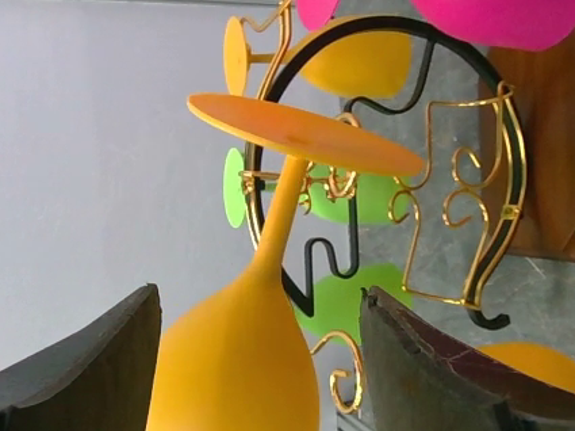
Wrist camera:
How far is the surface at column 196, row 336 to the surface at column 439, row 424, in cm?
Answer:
10.6 centimetres
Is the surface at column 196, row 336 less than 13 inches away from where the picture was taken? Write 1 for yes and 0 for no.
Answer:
1
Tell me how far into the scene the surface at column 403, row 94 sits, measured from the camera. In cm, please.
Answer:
61.2 centimetres
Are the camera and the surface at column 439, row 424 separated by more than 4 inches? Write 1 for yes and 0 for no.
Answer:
0
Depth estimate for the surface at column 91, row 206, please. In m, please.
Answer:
0.812 metres
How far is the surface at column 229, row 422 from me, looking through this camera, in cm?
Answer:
16.7 centimetres
